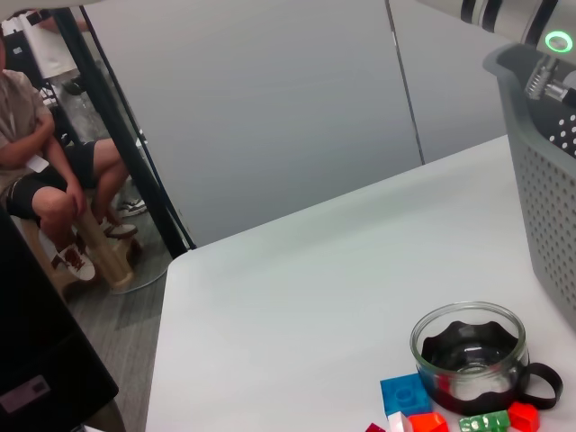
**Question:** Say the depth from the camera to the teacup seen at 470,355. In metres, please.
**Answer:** Looks like 0.395 metres.

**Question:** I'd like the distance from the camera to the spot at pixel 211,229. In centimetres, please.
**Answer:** About 86.4 centimetres.

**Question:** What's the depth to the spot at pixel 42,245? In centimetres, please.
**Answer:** I'd estimate 229.9 centimetres.

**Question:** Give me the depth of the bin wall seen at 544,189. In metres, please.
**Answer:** Roughly 0.361 metres from the viewpoint.

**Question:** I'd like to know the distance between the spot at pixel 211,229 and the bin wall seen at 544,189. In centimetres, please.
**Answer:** I'd say 58.4 centimetres.

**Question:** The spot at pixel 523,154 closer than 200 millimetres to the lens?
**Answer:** no

